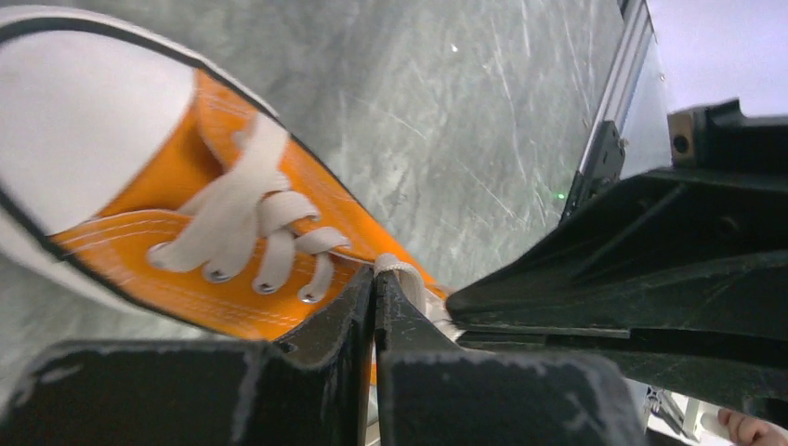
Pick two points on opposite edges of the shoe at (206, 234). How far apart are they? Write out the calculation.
Physical span ≈ 8.5 cm
Endpoints: (185, 321), (243, 85)
Span in pixels = √((243 - 185)² + (321 - 85)²) = 243 px
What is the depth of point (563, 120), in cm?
38.3
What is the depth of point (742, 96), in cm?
56.8
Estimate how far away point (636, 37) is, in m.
0.496
